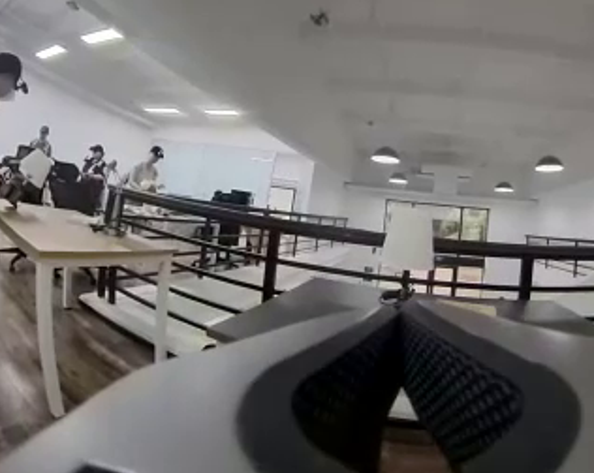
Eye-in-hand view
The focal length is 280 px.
Give an estimate of the distance between the surface at x=241, y=62 and the surface at x=468, y=23.
Answer: 2.77 meters
Now find how far the surface at x=158, y=333 is from the surface at x=260, y=23.
Answer: 3.23 meters
Estimate the distance from the camera to the surface at x=529, y=124.
Answer: 3.83 meters
What's the length of the vector from the surface at x=215, y=14 to the surface at x=589, y=117?
Answer: 6.03 meters
